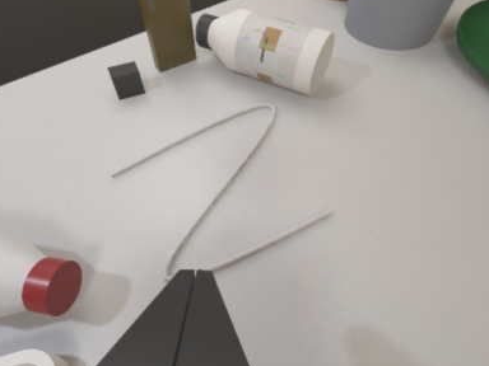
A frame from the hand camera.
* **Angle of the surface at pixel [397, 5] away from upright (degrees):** 3
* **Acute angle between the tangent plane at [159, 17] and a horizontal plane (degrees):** 90
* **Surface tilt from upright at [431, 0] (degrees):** 3
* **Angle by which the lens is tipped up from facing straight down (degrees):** 38
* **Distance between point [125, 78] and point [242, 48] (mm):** 108
